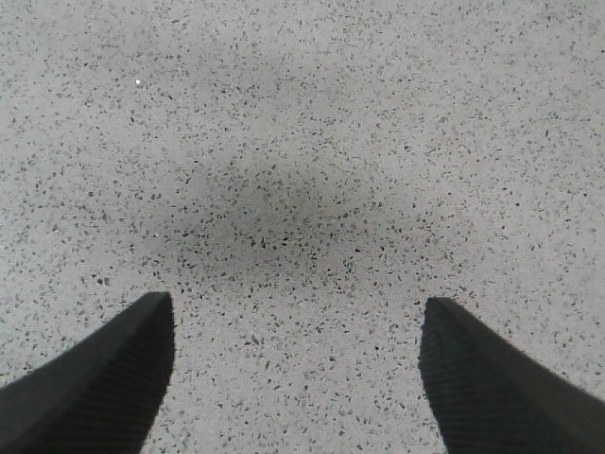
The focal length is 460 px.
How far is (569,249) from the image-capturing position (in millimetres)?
261

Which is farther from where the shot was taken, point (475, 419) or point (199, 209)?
point (199, 209)

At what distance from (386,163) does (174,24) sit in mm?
155

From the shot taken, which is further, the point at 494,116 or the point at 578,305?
the point at 494,116

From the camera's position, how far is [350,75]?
0.934 ft

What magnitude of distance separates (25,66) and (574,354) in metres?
0.344

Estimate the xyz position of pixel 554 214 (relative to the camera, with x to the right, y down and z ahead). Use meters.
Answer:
(0.145, -0.001, 0.266)

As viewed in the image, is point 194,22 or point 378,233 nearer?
point 378,233

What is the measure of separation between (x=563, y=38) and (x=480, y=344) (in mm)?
286

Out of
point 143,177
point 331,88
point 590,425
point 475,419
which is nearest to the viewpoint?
point 590,425

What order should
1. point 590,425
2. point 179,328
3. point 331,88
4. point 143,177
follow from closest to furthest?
point 590,425, point 179,328, point 143,177, point 331,88

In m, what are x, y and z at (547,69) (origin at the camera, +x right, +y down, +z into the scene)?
(0.155, -0.091, 0.293)

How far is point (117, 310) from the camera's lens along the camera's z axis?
0.784 feet

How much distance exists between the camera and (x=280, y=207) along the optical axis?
0.849 feet

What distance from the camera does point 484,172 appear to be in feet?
0.889

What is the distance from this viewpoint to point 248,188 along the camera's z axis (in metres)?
0.261

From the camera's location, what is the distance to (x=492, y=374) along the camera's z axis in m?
0.082

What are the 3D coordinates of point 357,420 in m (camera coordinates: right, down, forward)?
(0.029, 0.100, 0.230)

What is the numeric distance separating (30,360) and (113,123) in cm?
13.2

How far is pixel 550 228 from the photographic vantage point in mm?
264

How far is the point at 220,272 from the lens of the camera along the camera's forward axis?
247 millimetres

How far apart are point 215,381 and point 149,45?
0.648 feet

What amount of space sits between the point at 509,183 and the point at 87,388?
254mm
